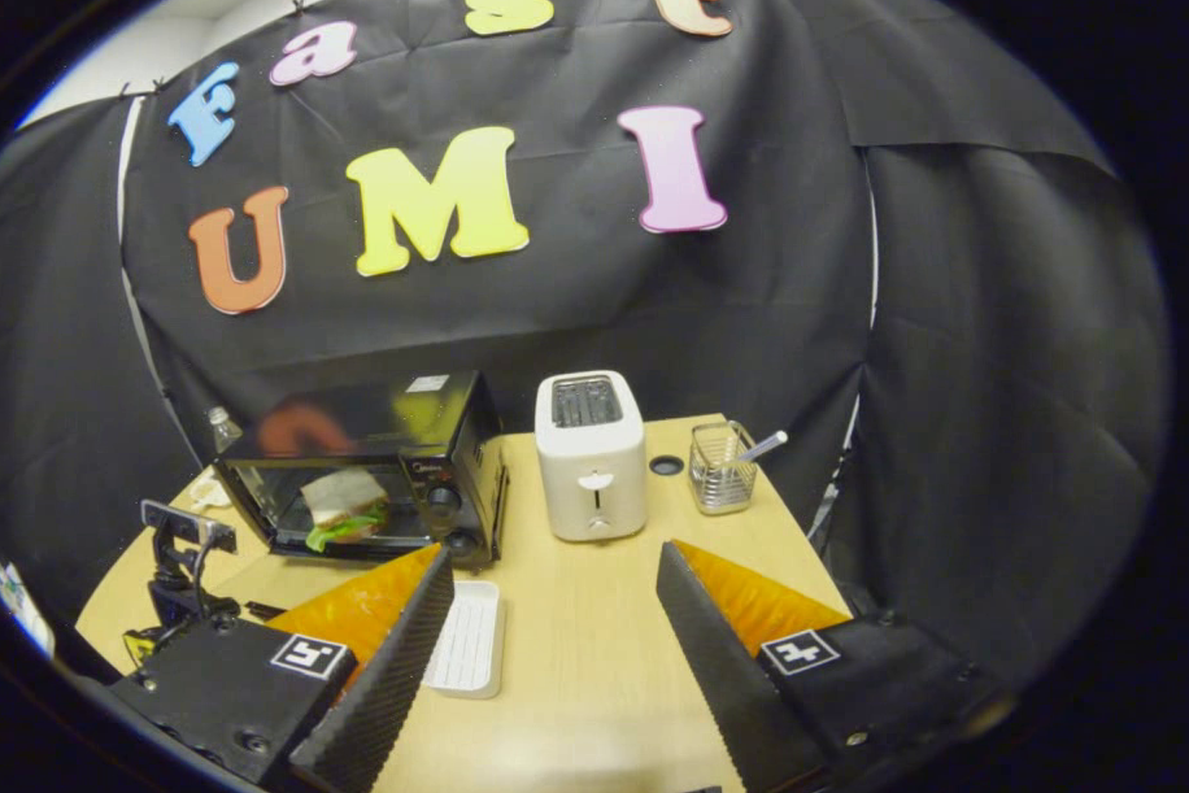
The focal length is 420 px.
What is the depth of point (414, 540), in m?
0.45
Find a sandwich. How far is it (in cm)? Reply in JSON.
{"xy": [345, 499], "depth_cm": 49.1}
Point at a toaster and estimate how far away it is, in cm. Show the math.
Pixel: (588, 421)
Endpoints: (539, 462), (644, 449)
Apparent span = sqrt((644 - 539)^2 + (462 - 449)^2) = 106 px
Physical span: about 10.9 cm
Distance = focal length * physical span / apparent span = 420 * 10.9 / 106 = 43.2 cm
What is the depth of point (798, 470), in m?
0.84
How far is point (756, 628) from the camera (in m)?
0.08
